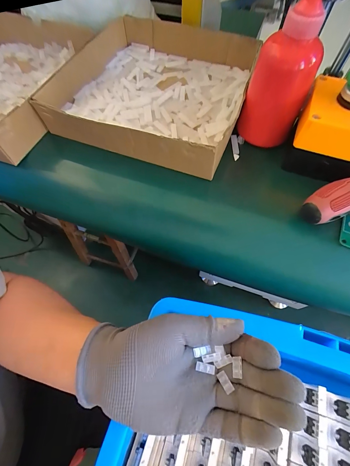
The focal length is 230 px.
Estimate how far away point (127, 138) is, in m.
0.284
